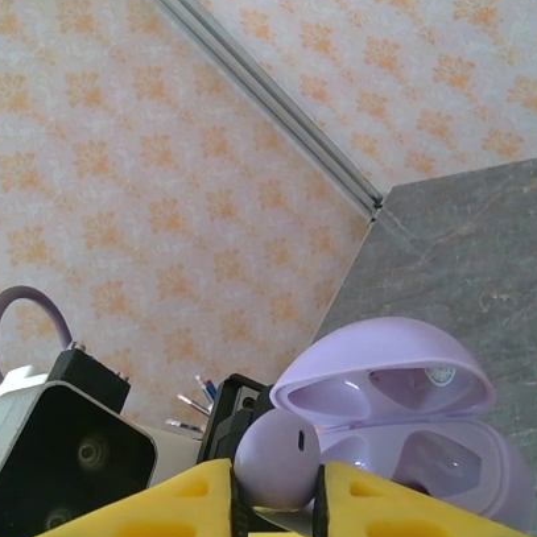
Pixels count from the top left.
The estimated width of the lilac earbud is 1.4 centimetres.
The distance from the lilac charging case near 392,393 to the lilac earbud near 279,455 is 3.4 centimetres.
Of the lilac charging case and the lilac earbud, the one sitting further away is the lilac charging case.
